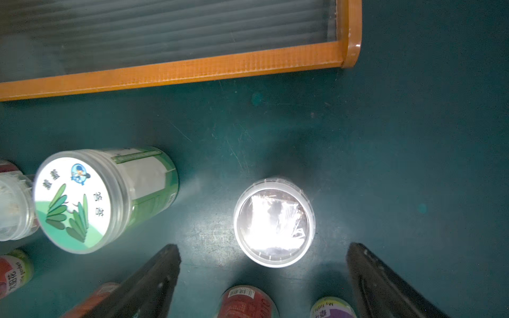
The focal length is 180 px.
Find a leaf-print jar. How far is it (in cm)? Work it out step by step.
Location: (99, 191)
Edges: (102, 150), (110, 241)
Apparent size = sqrt((110 - 102)**2 + (241 - 150)**2) = 91 px
Physical size ~ 7.6 cm
Depth = focal length * physical size / apparent size = 180 * 7.6 / 91 = 15.0 cm
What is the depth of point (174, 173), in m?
0.223
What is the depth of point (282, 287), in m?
0.222
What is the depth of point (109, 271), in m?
0.258
